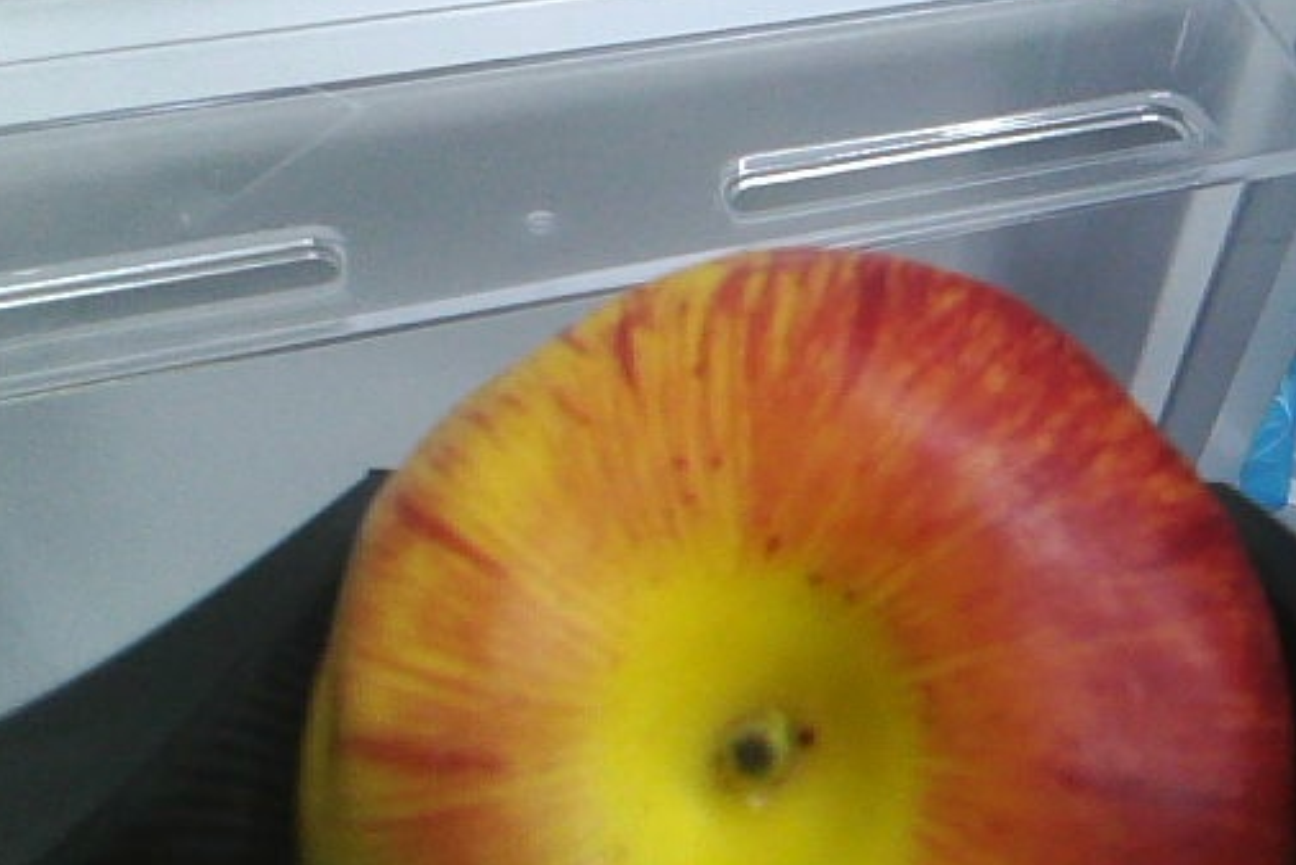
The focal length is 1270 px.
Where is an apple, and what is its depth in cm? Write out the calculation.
Position in the image: (804, 589)
Edges: (347, 580), (1256, 580)
Size in the image = 1256 - 347 = 909 px
Real size: about 6.4 cm
Distance from the camera = focal length * real size / size in the image = 1270 * 6.4 / 909 = 8.9 cm
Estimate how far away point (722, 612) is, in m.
0.08
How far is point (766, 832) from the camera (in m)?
0.08
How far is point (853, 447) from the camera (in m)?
0.09
